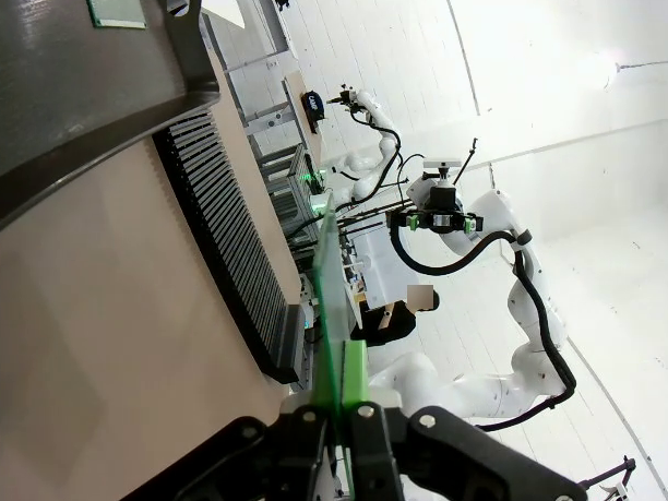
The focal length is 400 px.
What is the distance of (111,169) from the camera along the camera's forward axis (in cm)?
32.1

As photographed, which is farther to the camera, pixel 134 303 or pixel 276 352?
pixel 276 352

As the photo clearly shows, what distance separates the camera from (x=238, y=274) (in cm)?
52.5

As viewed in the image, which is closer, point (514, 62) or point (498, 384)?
point (498, 384)

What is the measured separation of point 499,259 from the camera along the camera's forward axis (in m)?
4.795

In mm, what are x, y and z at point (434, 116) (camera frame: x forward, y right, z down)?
(4063, 1103, -1469)

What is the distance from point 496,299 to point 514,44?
9.443 feet

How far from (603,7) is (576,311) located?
356.7 centimetres

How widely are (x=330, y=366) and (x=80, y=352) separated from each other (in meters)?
0.204

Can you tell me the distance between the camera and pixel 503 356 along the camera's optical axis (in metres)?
3.471

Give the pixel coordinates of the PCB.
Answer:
(335, 282)

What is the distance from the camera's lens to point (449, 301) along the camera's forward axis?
4440 mm

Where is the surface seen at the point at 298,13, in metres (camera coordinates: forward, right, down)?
(3.545, -0.361, -2.428)

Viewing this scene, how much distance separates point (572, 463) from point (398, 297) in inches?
73.29

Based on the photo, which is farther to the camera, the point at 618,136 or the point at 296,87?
the point at 618,136

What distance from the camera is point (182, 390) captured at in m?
0.342

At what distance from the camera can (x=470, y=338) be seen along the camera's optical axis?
3.825 meters

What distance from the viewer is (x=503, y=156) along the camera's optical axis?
4.249m
